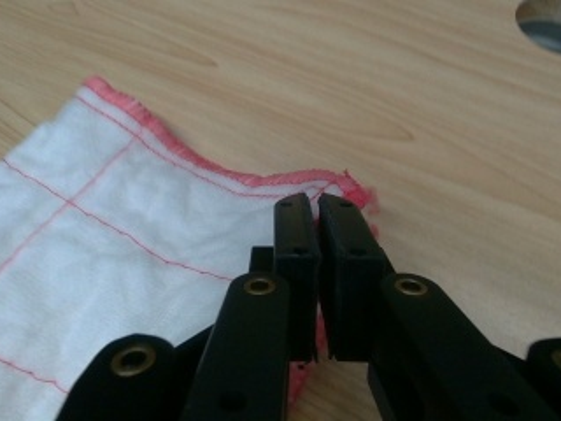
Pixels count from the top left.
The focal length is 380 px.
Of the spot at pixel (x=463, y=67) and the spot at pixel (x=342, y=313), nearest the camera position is the spot at pixel (x=342, y=313).
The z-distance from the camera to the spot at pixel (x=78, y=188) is 153 millimeters.
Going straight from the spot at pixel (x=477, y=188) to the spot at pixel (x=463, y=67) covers 65 millimeters.
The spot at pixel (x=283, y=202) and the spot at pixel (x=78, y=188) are 97 millimeters apart.
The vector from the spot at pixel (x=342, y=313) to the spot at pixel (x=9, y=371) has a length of 114 millimeters.
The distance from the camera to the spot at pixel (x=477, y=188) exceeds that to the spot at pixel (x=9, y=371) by 25 millimeters.
